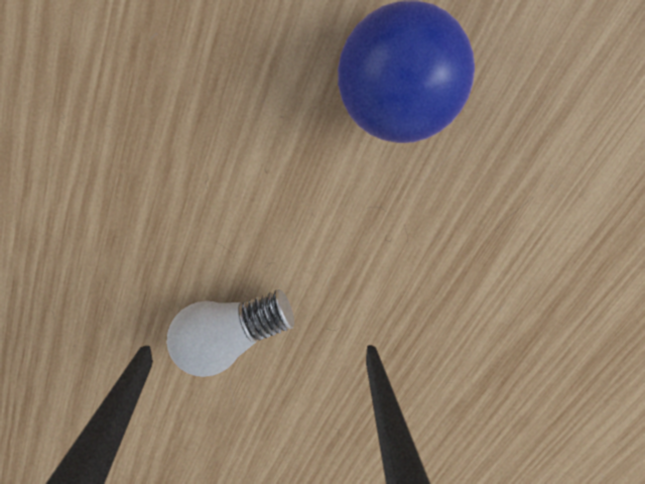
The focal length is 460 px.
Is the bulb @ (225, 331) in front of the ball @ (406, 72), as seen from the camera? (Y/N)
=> N
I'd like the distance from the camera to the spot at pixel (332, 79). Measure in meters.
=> 0.157
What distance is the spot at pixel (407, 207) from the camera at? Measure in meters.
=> 0.181
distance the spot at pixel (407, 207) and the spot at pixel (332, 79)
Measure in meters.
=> 0.057
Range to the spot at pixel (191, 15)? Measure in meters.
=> 0.145
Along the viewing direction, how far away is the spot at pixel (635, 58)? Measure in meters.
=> 0.159
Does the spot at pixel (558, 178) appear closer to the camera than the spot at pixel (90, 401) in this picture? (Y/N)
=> Y
